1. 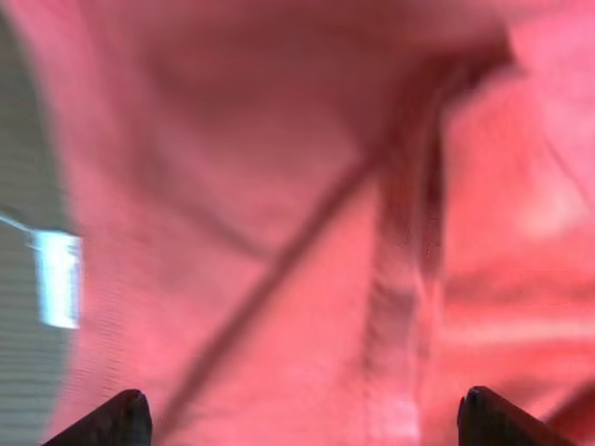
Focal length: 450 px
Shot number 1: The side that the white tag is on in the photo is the left.
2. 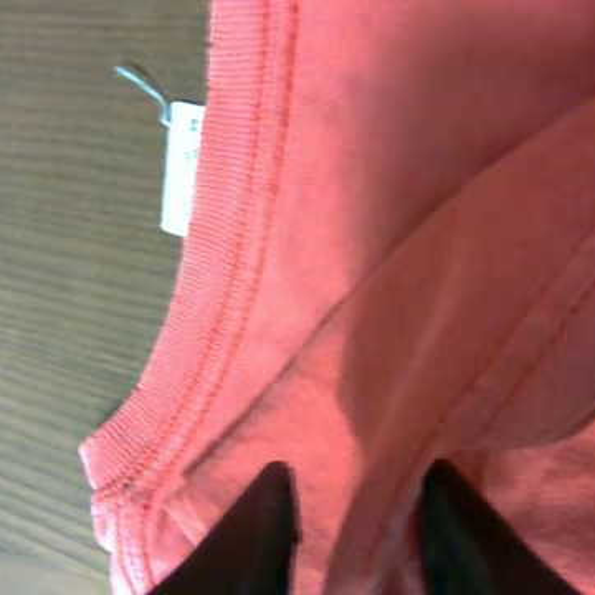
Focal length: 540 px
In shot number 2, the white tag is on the left.
